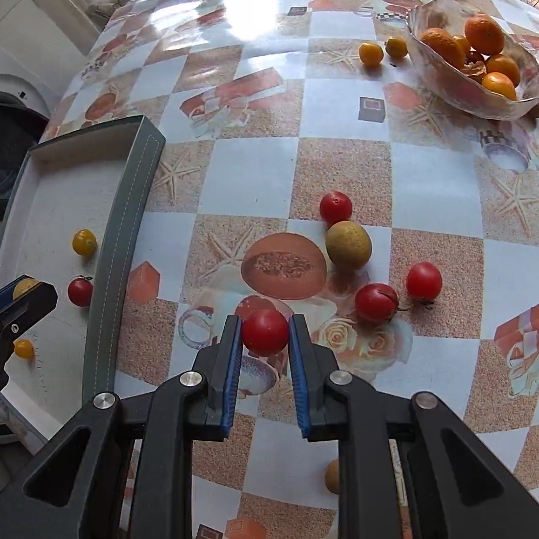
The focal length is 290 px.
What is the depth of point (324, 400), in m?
0.070
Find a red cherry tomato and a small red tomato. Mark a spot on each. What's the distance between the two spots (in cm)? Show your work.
Red cherry tomato: at (377, 300), depth ≈ 13.9 cm
Small red tomato: at (336, 208), depth ≈ 15.7 cm
Gap across the image ≈ 5.3 cm
Depth gap = 15.7 - 13.9 = 1.8 cm
Total distance = √(gap across the image² + depth gap²) = √(5.3² + 1.8²) = 5.6 cm
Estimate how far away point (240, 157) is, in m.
0.202
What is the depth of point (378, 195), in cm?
17.0
